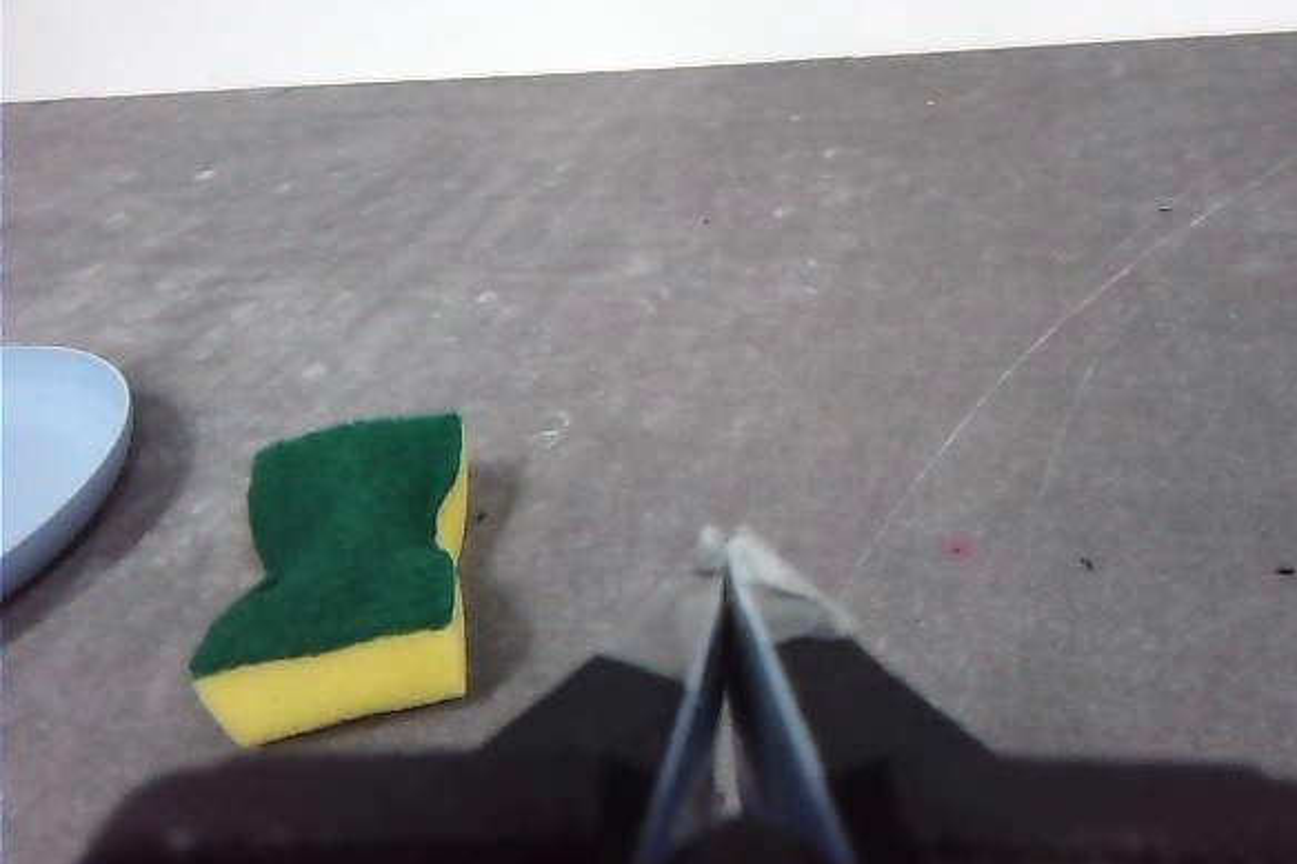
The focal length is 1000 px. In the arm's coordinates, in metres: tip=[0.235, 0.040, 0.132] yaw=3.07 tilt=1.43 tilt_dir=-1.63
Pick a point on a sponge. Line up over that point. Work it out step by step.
Sponge: pixel (347, 631)
Going straight down, the gripper lands: below the picture
Offset right in the picture: about -0.107 m
Offset up in the picture: about 0.102 m
Picture right, in the arm's axes = (cos(yaw), sin(yaw)) = (cos(3.07), sin(3.07)) = (-0.997, 0.072)
Picture up, in the arm's axes = (-sin(yaw), cos(yaw)) = (-0.072, -0.997)
Move = offset right * picture right + offset up * picture up = -0.107 * (-0.997, 0.072) + 0.102 * (-0.072, -0.997) = (0.099, -0.109) m
New position = tip + move = (0.235, 0.040) + (0.099, -0.109) = (0.334, -0.069) m
Distance to move = sqrt(0.099^2 + (-0.109)^2) = 0.147 m
Lined up already (within 0.02 m)? 0.147 >= 0.02, so no
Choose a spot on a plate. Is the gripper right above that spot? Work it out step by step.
Plate: pixel (67, 405)
Going straight down, the gripper lands: below the picture
Offset right in the picture: about -0.279 m
Offset up in the picture: about 0.260 m
Picture right, in the arm's axes = (cos(yaw), sin(yaw)) = (cos(3.07), sin(3.07)) = (-0.997, 0.072)
Picture up, in the arm's axes = (-sin(yaw), cos(yaw)) = (-0.072, -0.997)
Move = offset right * picture right + offset up * picture up = -0.279 * (-0.997, 0.072) + 0.260 * (-0.072, -0.997) = (0.259, -0.279) m
New position = tip + move = (0.235, 0.040) + (0.259, -0.279) = (0.494, -0.239) m
Distance to move = sqrt(0.259^2 + (-0.279)^2) = 0.381 m
Lined up (within 0.02 m)? 0.381 >= 0.02, so no
